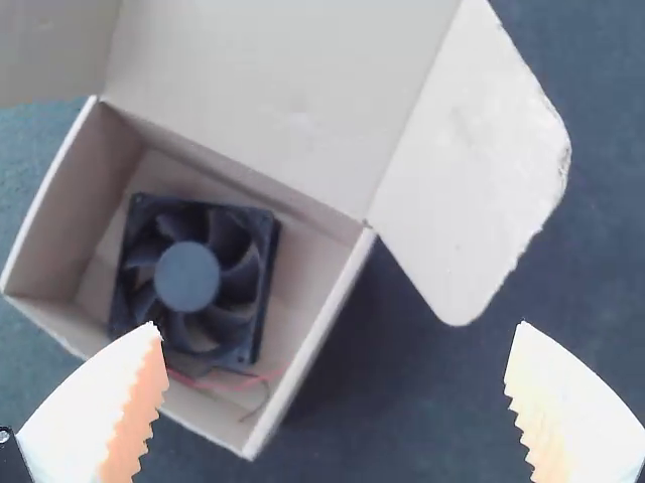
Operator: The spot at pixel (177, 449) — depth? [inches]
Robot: I'd say 13.0 inches.
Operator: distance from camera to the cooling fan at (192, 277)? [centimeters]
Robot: Maybe 30.8 centimeters.
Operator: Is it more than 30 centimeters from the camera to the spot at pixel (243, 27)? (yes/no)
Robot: no
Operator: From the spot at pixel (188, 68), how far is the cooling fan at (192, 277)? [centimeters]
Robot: 11.9 centimeters or so.
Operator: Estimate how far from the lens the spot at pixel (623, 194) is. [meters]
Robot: 0.344 meters, roughly.
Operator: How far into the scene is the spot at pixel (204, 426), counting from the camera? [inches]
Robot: It's 10.2 inches away.
